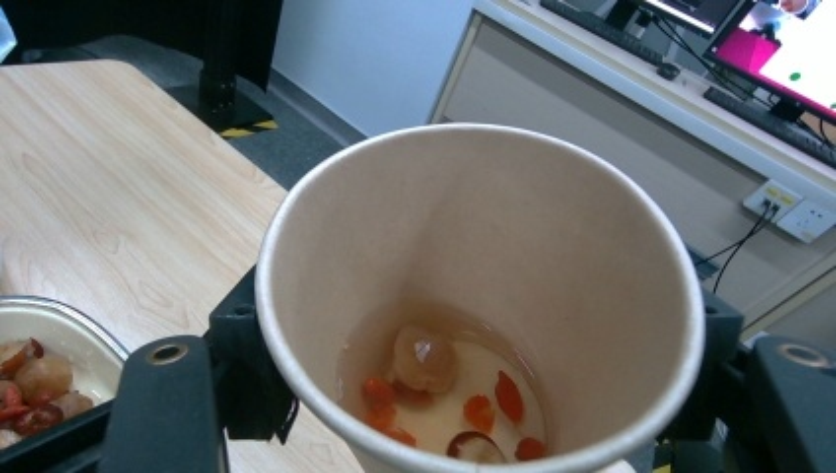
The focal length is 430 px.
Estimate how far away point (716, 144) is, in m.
1.093
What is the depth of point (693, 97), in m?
1.148
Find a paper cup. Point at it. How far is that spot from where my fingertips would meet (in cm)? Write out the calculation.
Where the fingertips would meet: at (450, 261), depth ≈ 11.2 cm
Paper cup: at (474, 225), depth ≈ 11.7 cm
Ahead = object depth − fingertip depth = 11.7 − 11.2 = 0.5 cm
Right of the fingertips ≈ 0.7 cm
Down from the fingertips ≈ -0.9 cm
Straight-line distance = √(ahead² + right² + down²) = √(0.5² + 0.7² + (-0.9)²) = 1.2 cm
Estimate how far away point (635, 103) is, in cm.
117.9
